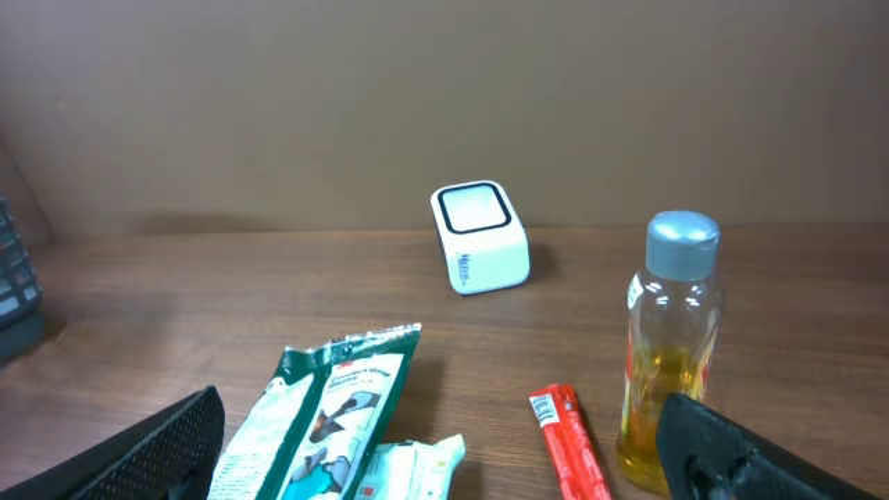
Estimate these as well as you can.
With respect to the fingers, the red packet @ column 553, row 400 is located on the right.
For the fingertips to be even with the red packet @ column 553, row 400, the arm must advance 177 mm.
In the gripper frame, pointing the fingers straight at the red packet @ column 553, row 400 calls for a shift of 80 mm to the right and 162 mm down.
